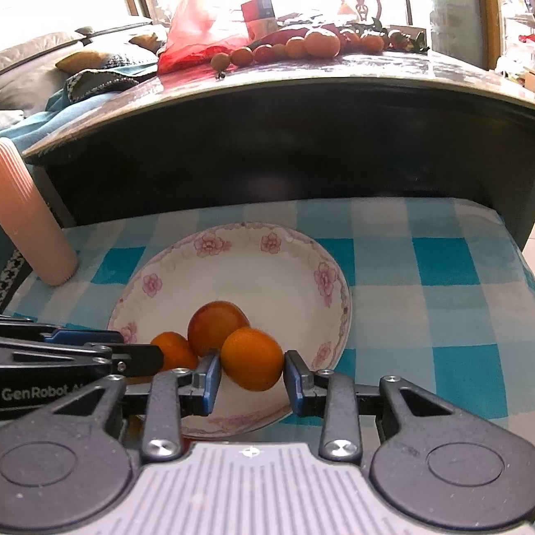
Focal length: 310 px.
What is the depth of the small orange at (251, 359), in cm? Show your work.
Actual size ≈ 2.6 cm
Endpoints: (238, 384), (266, 334)
Apparent size = √((266 − 238)² + (384 − 334)²) = 57 px
Depth = focal length × actual size / apparent size = 310 × 2.6 / 57 = 14.1 cm
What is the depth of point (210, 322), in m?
0.193
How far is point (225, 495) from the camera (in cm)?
4.4
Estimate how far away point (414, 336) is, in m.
0.198
